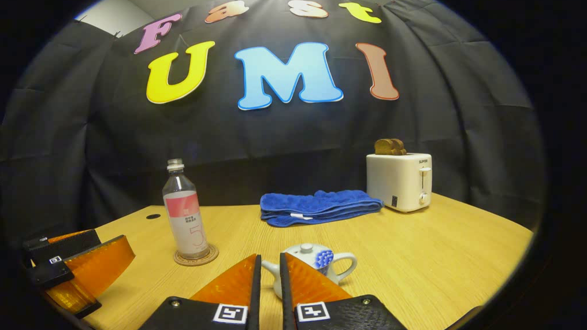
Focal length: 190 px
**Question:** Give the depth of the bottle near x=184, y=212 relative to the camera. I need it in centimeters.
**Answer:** About 24.7 centimeters.

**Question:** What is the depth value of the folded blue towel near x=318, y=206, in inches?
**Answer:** About 19.2 inches.

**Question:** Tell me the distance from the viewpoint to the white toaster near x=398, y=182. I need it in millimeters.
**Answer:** About 438 millimeters.

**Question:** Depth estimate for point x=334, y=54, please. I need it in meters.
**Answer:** About 0.632 meters.

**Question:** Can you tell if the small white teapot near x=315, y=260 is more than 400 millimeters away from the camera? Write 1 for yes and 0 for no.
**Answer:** 0

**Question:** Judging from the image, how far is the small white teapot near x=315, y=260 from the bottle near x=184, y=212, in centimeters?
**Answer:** About 21.4 centimeters.

